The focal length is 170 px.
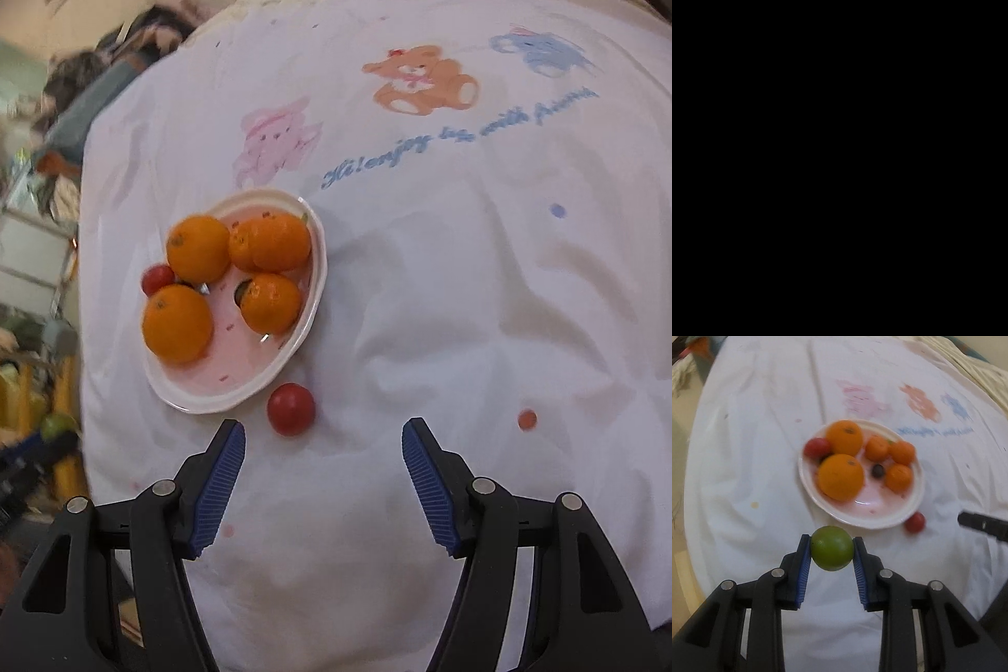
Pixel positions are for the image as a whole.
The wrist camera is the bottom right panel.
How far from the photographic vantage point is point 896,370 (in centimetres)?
39.4

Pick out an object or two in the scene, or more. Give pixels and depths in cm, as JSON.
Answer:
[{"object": "small dark berry", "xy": [878, 470], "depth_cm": 26.0}, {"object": "white plate", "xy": [915, 504], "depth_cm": 23.5}, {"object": "round green fruit", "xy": [831, 552], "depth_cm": 10.6}, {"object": "red tomato", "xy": [816, 447], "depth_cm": 22.9}]

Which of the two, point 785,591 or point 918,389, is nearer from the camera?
point 785,591

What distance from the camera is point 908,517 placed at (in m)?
0.224

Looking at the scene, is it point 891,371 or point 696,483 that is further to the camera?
point 891,371

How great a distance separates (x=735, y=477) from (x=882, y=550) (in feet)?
0.746

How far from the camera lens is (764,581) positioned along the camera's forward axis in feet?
0.228

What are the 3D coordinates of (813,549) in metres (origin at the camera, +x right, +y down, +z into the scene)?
(-0.017, 0.030, 0.109)

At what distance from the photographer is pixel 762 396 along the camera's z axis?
27.7cm

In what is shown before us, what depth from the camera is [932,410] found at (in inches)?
13.78

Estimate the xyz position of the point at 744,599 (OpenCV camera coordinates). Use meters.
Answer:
(-0.043, 0.044, 0.060)

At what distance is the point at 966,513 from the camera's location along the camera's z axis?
0.518 ft

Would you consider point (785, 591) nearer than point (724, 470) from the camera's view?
Yes

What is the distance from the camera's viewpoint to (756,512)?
197mm

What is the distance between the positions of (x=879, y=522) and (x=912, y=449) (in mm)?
130

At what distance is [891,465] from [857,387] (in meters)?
0.236

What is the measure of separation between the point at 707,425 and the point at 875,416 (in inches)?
13.34

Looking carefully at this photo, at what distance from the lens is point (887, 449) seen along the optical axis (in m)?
0.260
